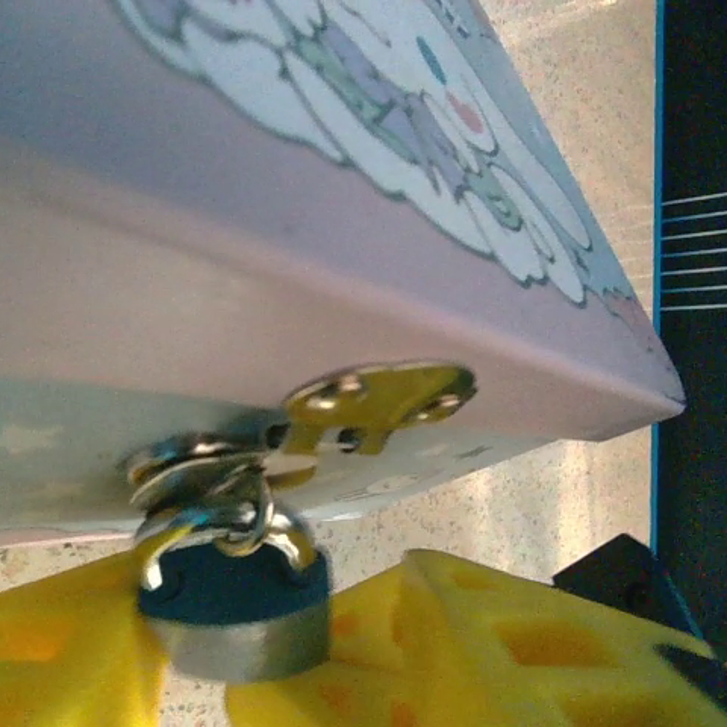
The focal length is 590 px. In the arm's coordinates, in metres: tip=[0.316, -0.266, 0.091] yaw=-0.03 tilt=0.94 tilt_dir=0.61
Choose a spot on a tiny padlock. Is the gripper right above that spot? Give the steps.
Tiny padlock: pixel (237, 620)
Spot straight below the gripper: (55, 505)
Gap right in the picture ≈ -0.017 m, after correcting for the viewing angle (in raw pixels, the point is right of the landing spot)
Gap up in the picture ≈ 0.000 m
Picture right, in the arm's axes = (cos(yaw), sin(yaw)) = (cos(-0.03), sin(-0.03)) = (1.000, -0.030)
Picture up, in the arm's axes = (-sin(yaw), cos(yaw)) = (0.030, 1.000)
Move = gap right × picture right + gap up × picture up = -0.017 × (1.000, -0.030) + 0.000 × (0.030, 1.000) = (-0.017, 0.001) m
New position = tip + move = (0.316, -0.266) + (-0.017, 0.001) = (0.299, -0.265) m
Length of the move = √((-0.017)² + 0.001²) = 0.017 m
Lined up (within 0.02 m)? 0.017 < 0.02, so yes
